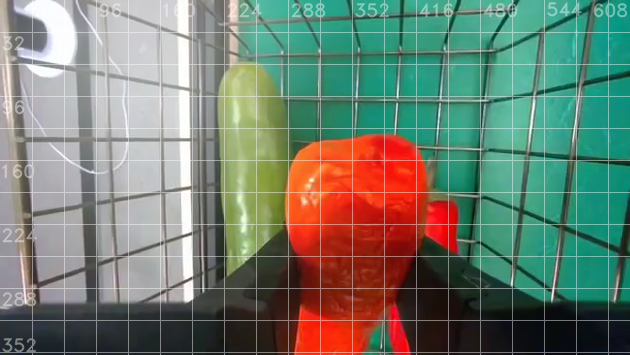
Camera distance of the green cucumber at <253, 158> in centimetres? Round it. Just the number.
17
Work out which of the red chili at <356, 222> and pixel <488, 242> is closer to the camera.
red chili at <356, 222>
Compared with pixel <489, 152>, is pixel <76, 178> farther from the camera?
Yes.
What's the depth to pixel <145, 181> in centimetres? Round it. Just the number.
24
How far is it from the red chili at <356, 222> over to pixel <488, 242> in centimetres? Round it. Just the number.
15
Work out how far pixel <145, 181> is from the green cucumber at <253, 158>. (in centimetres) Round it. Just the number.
12
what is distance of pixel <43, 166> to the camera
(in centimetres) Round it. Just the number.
27
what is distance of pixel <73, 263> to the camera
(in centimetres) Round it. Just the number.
28
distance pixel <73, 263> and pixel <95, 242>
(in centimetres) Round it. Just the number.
4
